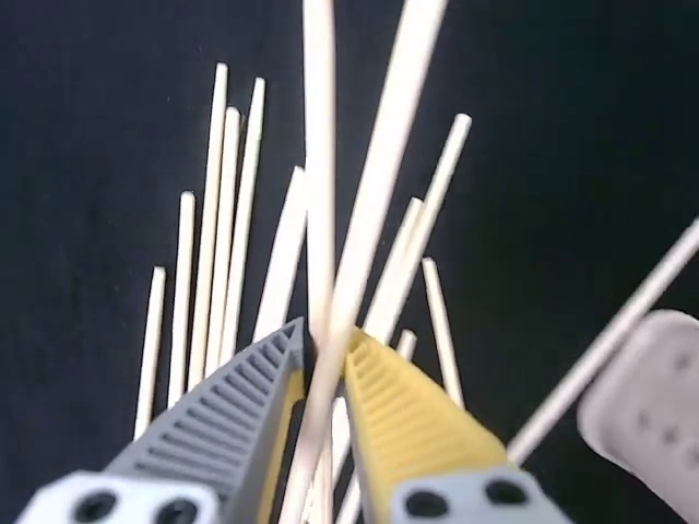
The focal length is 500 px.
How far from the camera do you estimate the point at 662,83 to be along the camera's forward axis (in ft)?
0.694

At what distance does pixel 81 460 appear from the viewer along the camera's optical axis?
22.5 cm

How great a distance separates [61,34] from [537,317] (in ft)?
0.780

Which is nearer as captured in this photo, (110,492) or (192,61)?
(110,492)

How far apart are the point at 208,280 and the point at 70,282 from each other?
6.0 centimetres

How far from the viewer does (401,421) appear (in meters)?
0.096

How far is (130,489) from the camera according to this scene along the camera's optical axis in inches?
2.89

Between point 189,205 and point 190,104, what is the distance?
4.3 cm

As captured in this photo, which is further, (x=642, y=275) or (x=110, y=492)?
(x=642, y=275)

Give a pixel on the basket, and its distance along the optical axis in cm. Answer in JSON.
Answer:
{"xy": [643, 404], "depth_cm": 20.2}

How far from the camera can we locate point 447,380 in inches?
8.73

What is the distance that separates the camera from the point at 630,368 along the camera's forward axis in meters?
0.216

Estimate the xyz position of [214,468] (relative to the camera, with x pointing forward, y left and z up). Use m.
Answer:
(0.082, 0.020, -0.035)

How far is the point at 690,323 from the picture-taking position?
21.0cm

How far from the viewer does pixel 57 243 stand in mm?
217

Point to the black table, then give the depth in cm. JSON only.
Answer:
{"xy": [87, 131], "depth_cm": 21.3}

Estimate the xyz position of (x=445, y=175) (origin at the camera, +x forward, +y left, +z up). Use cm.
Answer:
(21.4, -4.6, 3.5)

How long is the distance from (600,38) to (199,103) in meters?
0.172
